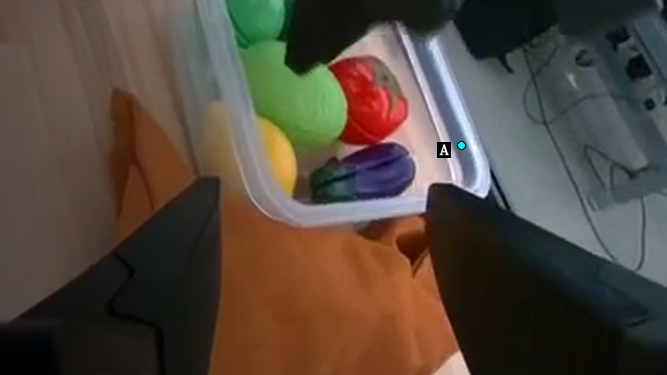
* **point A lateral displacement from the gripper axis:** 10.4 centimetres to the right.
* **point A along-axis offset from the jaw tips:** 22.1 centimetres.
